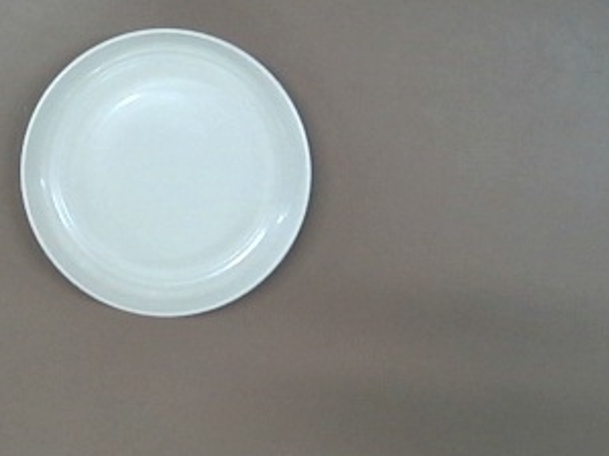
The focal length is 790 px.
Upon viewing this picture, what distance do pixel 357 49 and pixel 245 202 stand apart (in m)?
0.13

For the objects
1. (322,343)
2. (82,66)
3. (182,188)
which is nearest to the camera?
(82,66)

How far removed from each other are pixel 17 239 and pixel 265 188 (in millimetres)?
183

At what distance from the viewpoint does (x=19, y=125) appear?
1.767 feet

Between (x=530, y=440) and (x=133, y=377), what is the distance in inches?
12.08

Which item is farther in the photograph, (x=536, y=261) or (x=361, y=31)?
(x=536, y=261)

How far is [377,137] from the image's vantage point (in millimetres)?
573

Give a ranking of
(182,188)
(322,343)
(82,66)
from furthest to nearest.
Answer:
(322,343) > (182,188) > (82,66)

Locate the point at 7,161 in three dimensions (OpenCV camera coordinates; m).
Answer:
(-0.212, -0.047, 0.542)

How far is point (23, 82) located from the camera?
53.4cm

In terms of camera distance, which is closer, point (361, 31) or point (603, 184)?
point (361, 31)

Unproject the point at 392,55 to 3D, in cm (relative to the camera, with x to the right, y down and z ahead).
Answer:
(6.0, -12.2, 56.4)

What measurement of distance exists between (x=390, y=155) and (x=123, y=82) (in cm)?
19.6

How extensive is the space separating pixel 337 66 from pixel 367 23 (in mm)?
36

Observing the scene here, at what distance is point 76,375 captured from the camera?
57.4 centimetres

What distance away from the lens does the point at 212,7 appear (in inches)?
21.35

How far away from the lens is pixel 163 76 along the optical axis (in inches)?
21.11

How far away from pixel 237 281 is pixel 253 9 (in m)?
0.19

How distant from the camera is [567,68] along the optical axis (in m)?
0.58

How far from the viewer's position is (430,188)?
0.58 m

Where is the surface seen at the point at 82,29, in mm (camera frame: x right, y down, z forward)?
(-155, -138, 533)

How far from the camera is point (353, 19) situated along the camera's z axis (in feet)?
1.83
